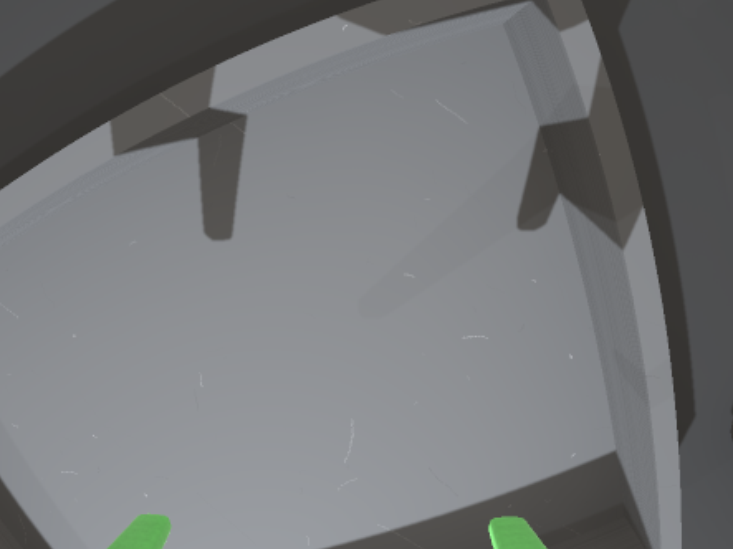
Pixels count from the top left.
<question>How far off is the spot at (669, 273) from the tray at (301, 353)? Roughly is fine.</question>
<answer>97 millimeters or so.</answer>
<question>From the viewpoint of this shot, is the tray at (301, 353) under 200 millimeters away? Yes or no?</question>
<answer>Yes</answer>
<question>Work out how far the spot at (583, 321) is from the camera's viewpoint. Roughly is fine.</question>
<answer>122 millimeters from the camera.</answer>
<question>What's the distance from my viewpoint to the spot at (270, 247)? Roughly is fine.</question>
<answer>The camera is 117 millimeters from the spot at (270, 247).</answer>
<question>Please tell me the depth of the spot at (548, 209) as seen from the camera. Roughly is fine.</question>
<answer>115 millimeters or so.</answer>
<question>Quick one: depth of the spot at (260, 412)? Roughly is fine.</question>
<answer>The spot at (260, 412) sits about 127 millimeters away.</answer>
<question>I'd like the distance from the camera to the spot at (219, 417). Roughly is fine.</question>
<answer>It's roughly 128 millimeters from the lens.</answer>
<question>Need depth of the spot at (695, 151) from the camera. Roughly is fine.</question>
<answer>Roughly 114 millimeters.</answer>
